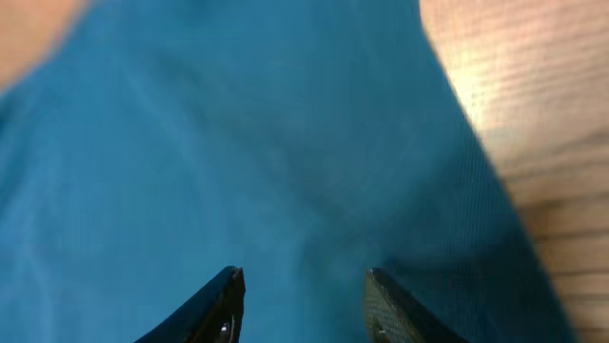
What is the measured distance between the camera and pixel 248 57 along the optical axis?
0.542 feet

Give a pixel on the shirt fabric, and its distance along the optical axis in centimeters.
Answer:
(238, 143), 16.7 centimeters

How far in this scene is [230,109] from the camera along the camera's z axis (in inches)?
6.69

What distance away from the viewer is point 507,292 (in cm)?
11.0

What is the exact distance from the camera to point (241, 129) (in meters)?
0.166

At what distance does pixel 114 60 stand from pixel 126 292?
0.163 meters

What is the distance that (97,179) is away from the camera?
0.747 ft

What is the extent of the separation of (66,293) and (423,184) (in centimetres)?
28.1

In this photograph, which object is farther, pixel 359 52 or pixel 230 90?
pixel 230 90

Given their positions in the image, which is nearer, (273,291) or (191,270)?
(273,291)

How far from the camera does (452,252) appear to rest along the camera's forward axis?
118 millimetres

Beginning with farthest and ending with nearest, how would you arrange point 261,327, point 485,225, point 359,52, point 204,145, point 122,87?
point 122,87 > point 204,145 > point 261,327 > point 359,52 > point 485,225

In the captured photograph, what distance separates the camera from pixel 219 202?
0.565ft

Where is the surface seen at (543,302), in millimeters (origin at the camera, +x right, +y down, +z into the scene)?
(83, 45, 105)

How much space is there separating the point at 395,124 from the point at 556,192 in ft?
0.198

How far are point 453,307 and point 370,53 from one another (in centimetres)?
10.9

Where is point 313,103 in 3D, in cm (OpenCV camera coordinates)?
(0.6, -3.2, 14.8)

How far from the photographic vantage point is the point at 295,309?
149 millimetres
